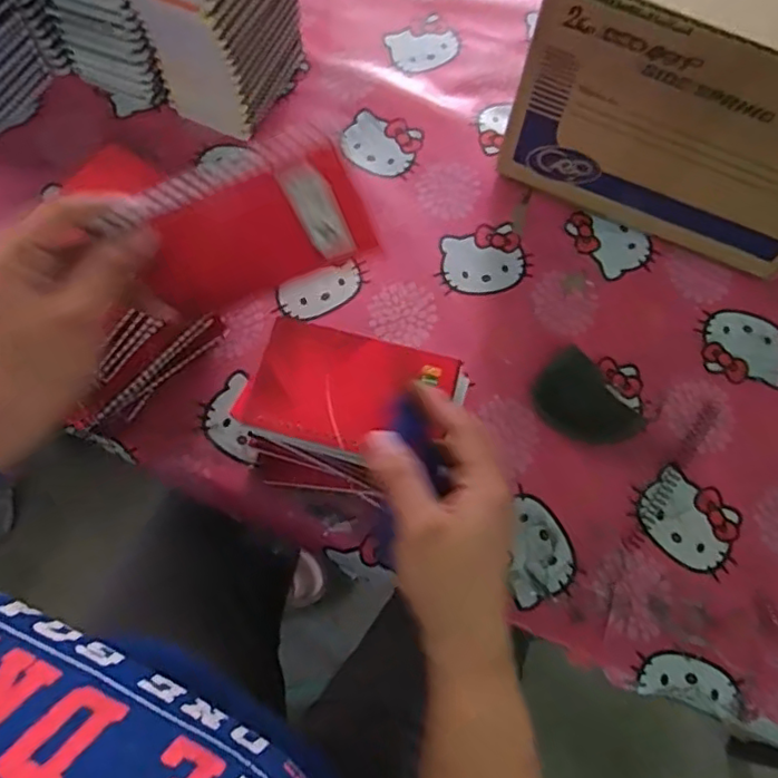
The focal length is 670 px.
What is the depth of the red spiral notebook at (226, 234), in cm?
36.1
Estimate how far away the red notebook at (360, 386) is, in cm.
44.2
